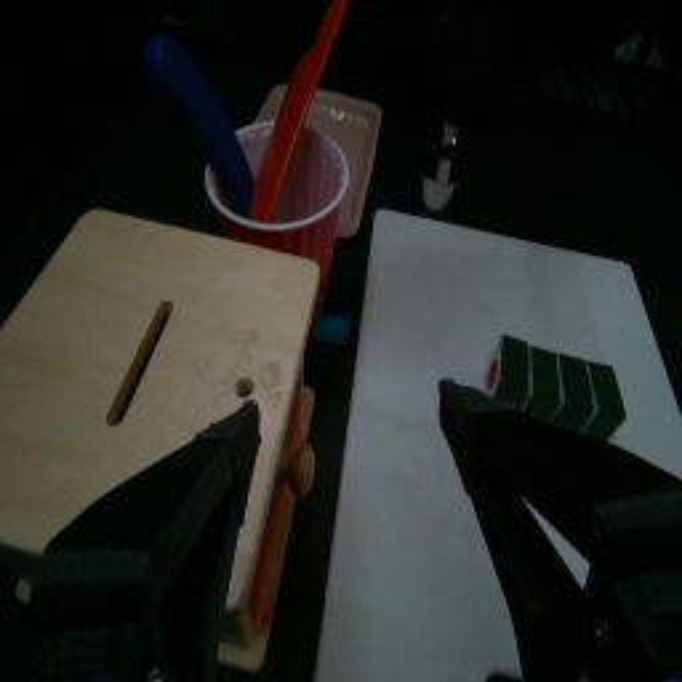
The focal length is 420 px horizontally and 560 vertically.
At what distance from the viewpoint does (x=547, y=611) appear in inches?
3.97

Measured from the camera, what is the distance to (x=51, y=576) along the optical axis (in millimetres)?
68

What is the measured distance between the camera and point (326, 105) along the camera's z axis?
542 mm

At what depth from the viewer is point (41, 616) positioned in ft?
0.221

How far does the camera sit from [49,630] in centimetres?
6.8

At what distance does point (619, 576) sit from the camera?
72 millimetres

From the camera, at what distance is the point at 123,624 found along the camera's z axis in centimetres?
6.8

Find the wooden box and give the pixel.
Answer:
(134, 334)
